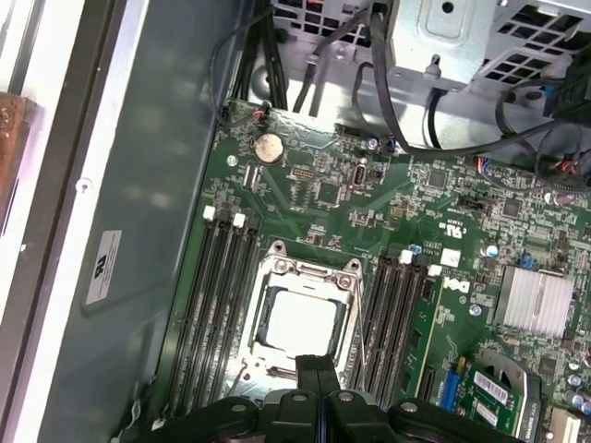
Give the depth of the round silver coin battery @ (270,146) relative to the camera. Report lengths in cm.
25.6 cm
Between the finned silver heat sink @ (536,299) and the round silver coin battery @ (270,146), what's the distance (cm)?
21.2 cm
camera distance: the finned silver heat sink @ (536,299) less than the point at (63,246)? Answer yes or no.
No
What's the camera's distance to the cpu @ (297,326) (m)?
0.251 m
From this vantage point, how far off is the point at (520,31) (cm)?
21.4 cm
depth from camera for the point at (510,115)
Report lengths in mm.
280 mm
